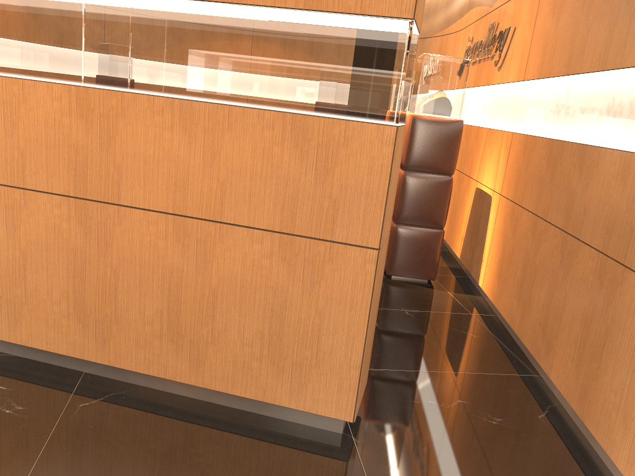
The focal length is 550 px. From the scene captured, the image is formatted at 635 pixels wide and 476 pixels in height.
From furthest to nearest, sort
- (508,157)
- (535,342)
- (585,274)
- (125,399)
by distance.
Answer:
(508,157) > (535,342) > (585,274) > (125,399)

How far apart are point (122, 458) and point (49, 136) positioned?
4.86ft

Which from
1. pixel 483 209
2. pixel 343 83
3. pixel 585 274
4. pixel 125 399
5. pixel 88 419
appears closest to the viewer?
pixel 343 83

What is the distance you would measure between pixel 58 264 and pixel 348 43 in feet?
5.72

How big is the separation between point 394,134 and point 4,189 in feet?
6.26

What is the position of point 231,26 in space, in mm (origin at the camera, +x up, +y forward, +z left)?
(871, 2270, 354)

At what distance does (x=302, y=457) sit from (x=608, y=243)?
1.81m

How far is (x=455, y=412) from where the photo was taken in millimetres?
2918

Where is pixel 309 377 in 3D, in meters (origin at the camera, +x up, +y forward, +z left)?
(-0.64, 2.52, 0.04)

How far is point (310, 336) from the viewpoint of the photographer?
2479 millimetres

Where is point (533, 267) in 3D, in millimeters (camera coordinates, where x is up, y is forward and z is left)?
(-196, 3667, -1441)

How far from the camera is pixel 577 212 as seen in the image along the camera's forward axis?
3.12 m

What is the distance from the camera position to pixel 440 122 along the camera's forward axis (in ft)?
15.5

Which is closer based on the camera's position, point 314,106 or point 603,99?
point 314,106

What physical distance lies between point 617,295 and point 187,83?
7.21 feet

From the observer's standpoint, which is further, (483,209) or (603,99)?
(483,209)

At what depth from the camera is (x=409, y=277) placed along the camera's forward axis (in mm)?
5062

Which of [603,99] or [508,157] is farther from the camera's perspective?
[508,157]

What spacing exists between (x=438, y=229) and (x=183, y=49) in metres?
3.19

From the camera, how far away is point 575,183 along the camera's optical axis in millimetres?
3190

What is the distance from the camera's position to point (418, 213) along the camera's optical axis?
4.90 m

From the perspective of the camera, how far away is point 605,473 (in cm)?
255

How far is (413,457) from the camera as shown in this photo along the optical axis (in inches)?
98.2
